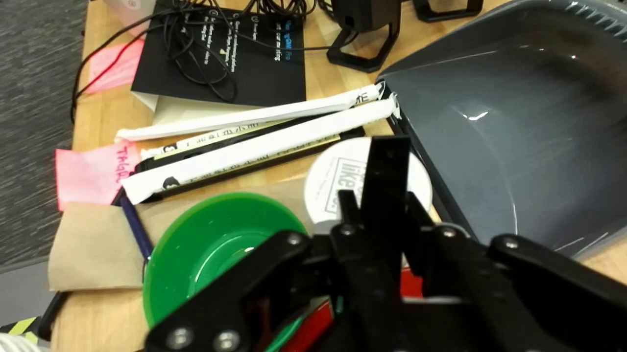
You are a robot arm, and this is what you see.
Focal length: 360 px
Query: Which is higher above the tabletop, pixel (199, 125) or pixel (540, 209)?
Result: pixel (199, 125)
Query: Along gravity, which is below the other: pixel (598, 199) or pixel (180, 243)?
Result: pixel (598, 199)
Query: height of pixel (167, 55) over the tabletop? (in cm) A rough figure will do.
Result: 5cm
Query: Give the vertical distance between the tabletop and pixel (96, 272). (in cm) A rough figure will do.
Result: 2cm
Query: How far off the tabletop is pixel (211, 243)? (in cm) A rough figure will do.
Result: 2cm
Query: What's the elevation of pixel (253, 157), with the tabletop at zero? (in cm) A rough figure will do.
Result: 2cm
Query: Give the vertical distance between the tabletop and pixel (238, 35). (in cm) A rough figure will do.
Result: 3cm
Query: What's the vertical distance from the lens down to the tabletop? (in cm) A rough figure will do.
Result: 29cm
